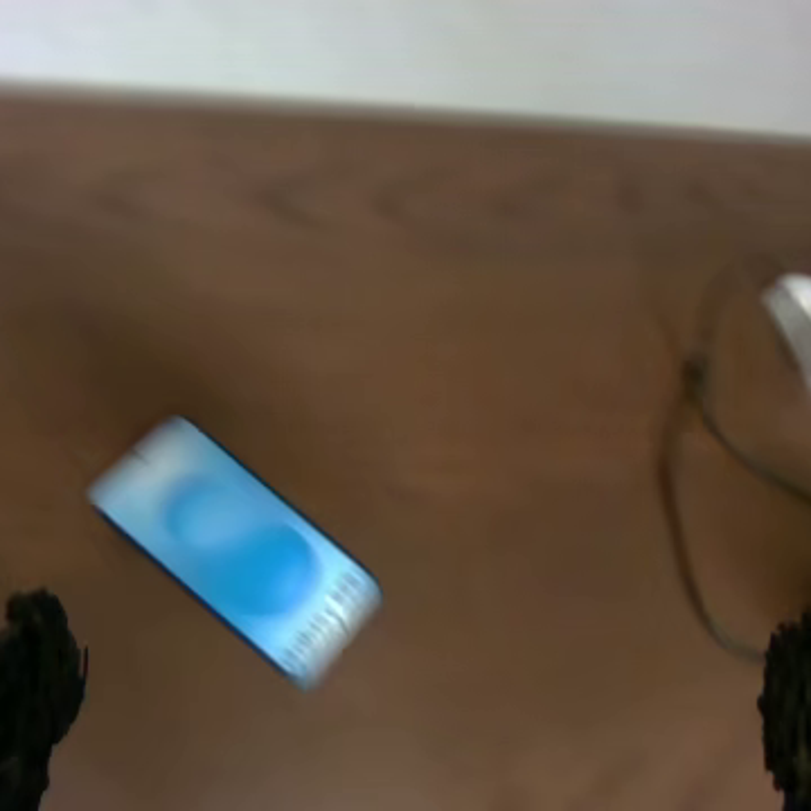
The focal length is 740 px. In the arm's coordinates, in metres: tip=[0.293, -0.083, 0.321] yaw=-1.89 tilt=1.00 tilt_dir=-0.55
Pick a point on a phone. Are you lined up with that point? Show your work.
Phone: pixel (197, 510)
Going straight down, the gripper lands at: (199, 767)
Error right in the picture: about -0.020 m
Error up in the picture: about 0.133 m
Picture right, in the arm's axes = (cos(yaw), sin(yaw)) = (cos(-1.89), sin(-1.89)) = (-0.314, -0.949)
Picture up, in the arm's axes = (-sin(yaw), cos(yaw)) = (0.949, -0.314)
Move = error right * picture right + error up * picture up = -0.020 * (-0.314, -0.949) + 0.133 * (0.949, -0.314) = (0.132, -0.023) m
New position = tip + move = (0.293, -0.083) + (0.132, -0.023) = (0.425, -0.106) m
Length of the move = sqrt(0.132^2 + (-0.023)^2) = 0.134 m
Lined up (within 0.02 m)? 0.134 >= 0.02, so no
